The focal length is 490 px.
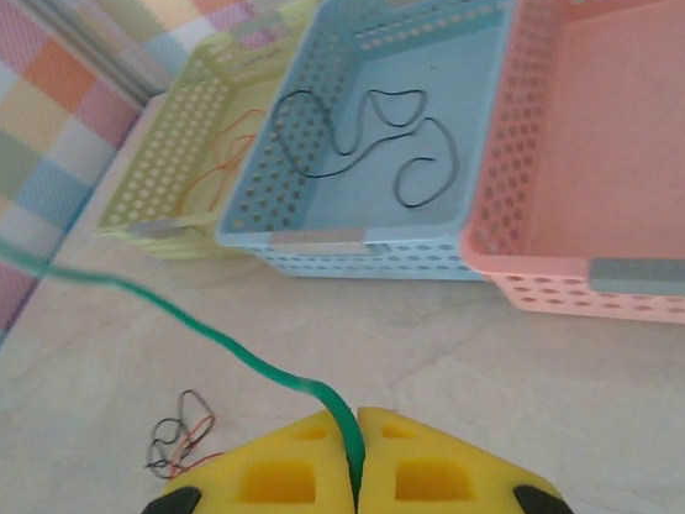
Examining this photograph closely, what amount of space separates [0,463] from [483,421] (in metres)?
0.536

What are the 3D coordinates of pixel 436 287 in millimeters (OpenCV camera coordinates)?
(68, 22, 351)

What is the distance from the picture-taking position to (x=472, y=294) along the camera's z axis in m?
0.333

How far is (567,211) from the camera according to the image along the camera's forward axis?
0.323 metres

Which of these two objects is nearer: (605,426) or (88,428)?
(605,426)

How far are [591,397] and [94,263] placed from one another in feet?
2.014

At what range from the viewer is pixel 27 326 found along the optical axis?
2.180 feet

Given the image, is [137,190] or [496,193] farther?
[137,190]

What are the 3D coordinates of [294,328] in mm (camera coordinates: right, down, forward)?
(-40, 59, 405)

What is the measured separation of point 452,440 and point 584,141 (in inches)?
12.85

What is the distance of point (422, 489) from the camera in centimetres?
7.3

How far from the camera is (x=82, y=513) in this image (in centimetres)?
42.8

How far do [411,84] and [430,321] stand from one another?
0.834ft

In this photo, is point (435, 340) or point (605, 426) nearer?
point (605, 426)

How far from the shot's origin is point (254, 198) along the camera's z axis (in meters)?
0.411

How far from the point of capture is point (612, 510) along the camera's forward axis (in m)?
0.236

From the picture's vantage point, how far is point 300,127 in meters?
0.458
